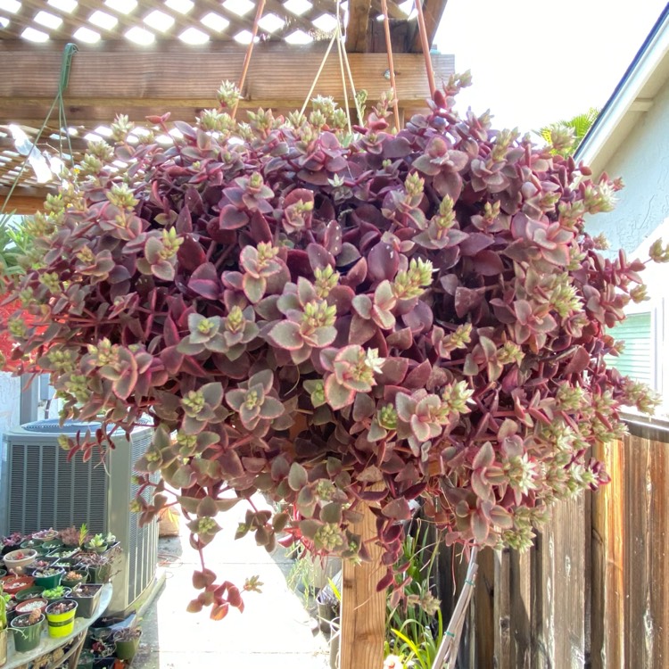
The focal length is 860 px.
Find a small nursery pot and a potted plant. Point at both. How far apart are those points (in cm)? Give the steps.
Small nursery pot: pixel (61, 617), depth ~ 226.5 cm
Potted plant: pixel (27, 631), depth ~ 215.9 cm
Difference across the image ~ 5.2 cm
Depth difference = 226.5 - 215.9 = 10.6 cm
Straight-line distance = sqrt(difference across the image**2 + depth difference**2) = sqrt(5.2**2 + 10.6**2) = 11.8 cm
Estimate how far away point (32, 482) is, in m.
2.885
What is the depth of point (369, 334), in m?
1.116
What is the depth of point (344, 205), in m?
1.216
